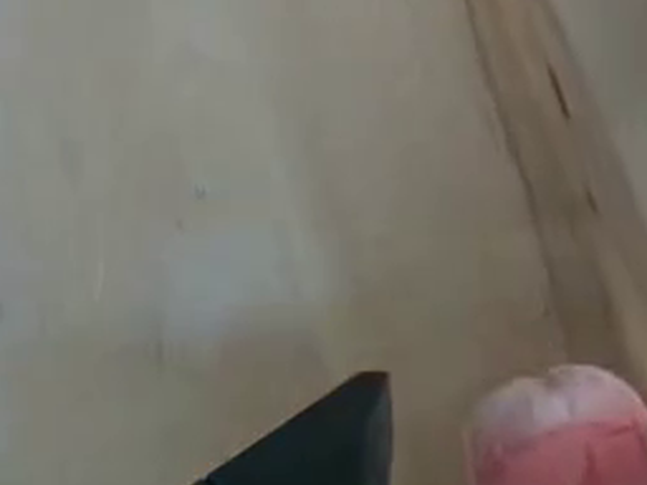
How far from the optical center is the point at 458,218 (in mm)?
120

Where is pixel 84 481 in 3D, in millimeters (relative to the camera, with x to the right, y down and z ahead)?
(-33, 34, 125)

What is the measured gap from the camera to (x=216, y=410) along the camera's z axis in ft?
0.40

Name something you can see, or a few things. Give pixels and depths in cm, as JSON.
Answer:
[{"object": "round pink fruit", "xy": [567, 471], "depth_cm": 9.8}]

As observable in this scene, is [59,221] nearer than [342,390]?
No

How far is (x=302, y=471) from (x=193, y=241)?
5.4 cm

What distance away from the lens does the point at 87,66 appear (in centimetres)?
12.6

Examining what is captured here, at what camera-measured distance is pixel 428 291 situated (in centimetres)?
12.0

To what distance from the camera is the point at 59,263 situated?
4.96 inches

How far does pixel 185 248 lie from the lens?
124 mm

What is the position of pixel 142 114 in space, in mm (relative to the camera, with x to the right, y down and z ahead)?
(-24, -18, 125)

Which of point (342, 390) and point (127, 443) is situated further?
point (127, 443)

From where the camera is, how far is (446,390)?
0.391 ft

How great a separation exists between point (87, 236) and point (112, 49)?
2.7 cm

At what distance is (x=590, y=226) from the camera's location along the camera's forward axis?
117 mm
